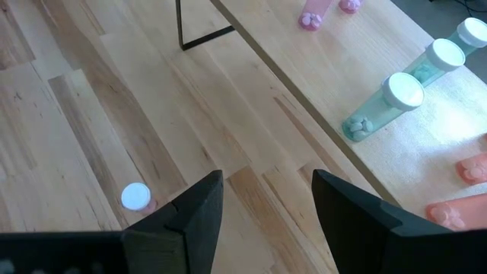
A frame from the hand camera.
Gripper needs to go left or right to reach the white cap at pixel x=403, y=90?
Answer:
Right.
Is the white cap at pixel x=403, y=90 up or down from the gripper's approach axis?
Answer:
Up.
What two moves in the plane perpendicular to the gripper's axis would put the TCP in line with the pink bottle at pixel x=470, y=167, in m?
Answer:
0.177 meters to the right; 0.040 meters down.
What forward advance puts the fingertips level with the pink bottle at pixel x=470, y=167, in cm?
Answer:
Roughly 8.9 centimeters.
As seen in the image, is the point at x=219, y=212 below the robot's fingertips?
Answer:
Yes.
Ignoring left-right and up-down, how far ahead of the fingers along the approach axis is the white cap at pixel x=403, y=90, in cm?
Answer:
Roughly 6.0 centimeters.
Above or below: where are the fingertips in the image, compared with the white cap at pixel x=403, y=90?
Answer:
Below.
